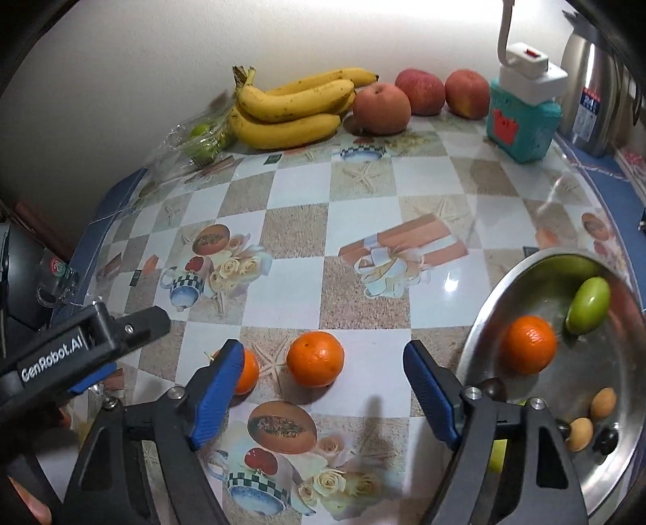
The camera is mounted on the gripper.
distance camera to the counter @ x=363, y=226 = 21.1 cm
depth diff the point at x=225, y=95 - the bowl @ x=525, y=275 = 22.2 cm
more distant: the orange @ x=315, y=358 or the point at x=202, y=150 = The point at x=202, y=150
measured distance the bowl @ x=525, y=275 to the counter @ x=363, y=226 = 13.9 cm
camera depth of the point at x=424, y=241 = 19.0 cm
